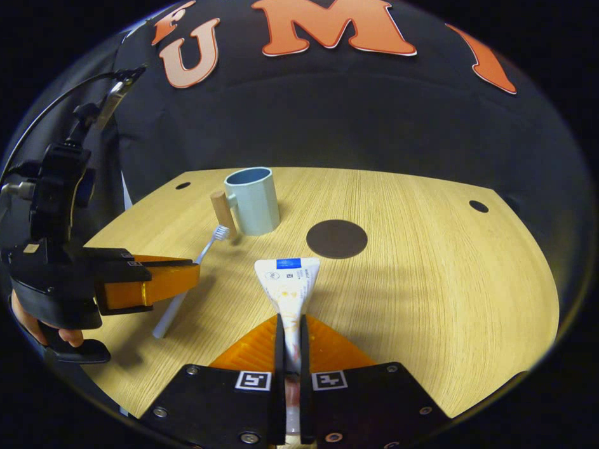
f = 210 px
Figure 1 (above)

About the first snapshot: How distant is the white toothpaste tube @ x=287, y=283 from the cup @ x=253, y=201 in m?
0.202 m
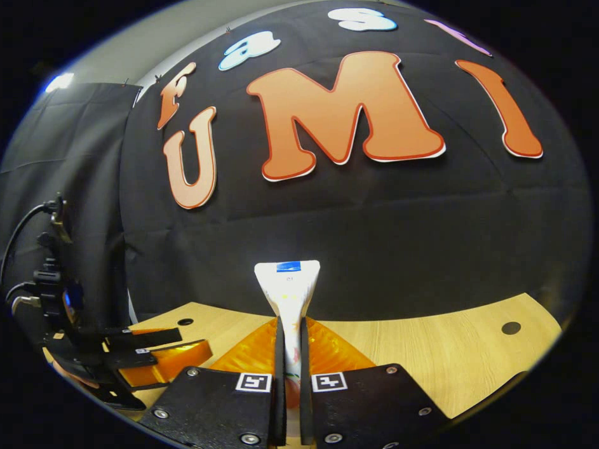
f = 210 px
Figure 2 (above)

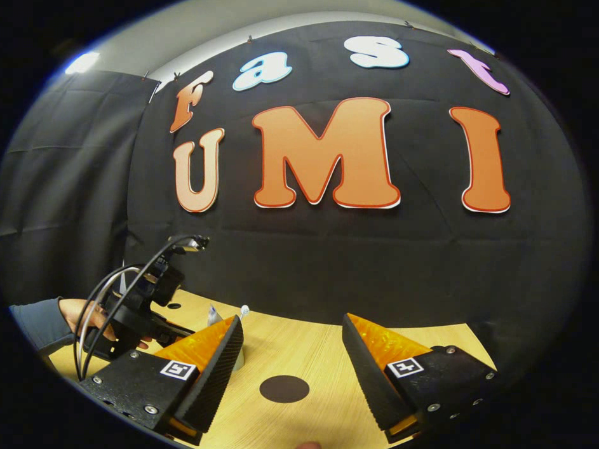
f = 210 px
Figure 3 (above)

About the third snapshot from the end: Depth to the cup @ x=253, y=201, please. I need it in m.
0.314 m
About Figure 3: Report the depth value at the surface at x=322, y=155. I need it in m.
0.439 m
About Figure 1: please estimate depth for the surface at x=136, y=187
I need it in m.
0.704 m
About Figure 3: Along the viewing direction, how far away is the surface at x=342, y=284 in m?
0.482 m
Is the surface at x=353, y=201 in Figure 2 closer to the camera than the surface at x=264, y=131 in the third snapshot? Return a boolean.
true
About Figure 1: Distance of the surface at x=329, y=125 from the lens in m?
0.455 m
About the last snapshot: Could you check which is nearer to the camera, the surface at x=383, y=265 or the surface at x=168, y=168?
the surface at x=383, y=265
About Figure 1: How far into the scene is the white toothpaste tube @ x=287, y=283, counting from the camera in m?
0.147 m
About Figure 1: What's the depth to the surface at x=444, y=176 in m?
0.439 m
